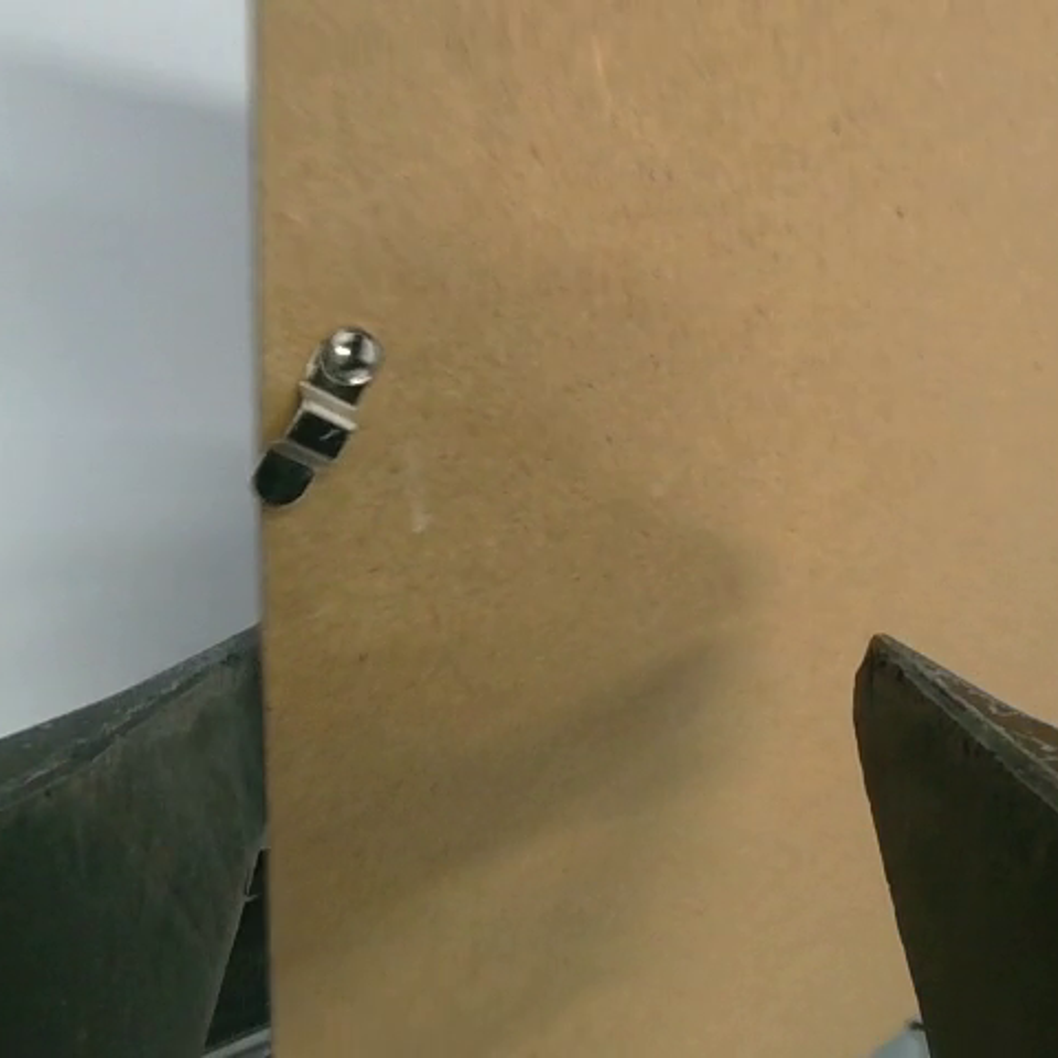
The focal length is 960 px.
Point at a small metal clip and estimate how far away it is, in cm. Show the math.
Location: (344, 362)
Opposite edges: (276, 505), (365, 330)
Size in pixels = √((365 - 276)² + (505 - 330)²) = 196 px
Real size ≈ 2.3 cm
Depth = focal length × real size / size in pixels = 960 × 2.3 / 196 = 11.3 cm
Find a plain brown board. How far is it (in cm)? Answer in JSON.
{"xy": [818, 276], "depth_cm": 15.0}
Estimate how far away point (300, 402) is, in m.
0.108
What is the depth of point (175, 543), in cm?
34.5
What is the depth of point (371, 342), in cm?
11.0
